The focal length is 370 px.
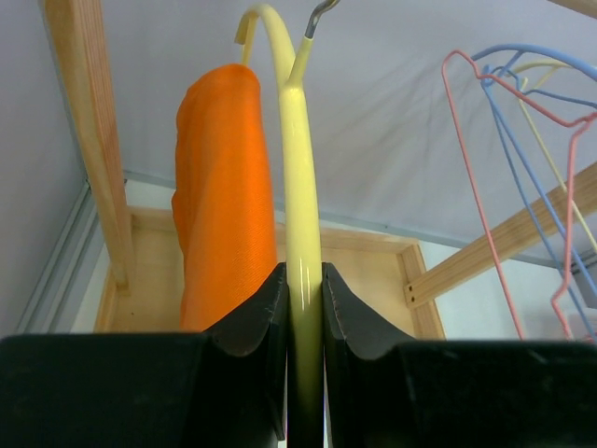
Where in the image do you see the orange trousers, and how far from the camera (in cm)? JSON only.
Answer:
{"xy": [224, 187], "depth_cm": 24.1}

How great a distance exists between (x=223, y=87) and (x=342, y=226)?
0.546 metres

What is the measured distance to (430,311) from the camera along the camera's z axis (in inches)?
26.90

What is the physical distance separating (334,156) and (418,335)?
373 millimetres

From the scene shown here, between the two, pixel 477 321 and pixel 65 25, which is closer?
pixel 65 25

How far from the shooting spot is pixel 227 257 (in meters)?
0.214

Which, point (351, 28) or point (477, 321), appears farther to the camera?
point (477, 321)

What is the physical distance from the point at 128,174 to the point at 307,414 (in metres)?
0.707

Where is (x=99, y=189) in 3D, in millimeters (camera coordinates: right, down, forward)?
(-182, -32, 323)

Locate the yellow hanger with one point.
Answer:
(300, 187)

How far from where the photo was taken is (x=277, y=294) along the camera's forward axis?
10.8 centimetres

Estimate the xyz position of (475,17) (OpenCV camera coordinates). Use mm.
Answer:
(226, -272, 473)

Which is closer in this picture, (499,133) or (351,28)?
(351,28)

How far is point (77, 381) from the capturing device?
0.032 meters

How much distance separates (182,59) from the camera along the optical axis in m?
0.521

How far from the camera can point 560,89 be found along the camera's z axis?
560mm

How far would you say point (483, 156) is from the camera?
0.677 m

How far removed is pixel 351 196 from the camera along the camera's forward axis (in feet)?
2.538

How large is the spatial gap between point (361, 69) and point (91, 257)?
1.720 ft
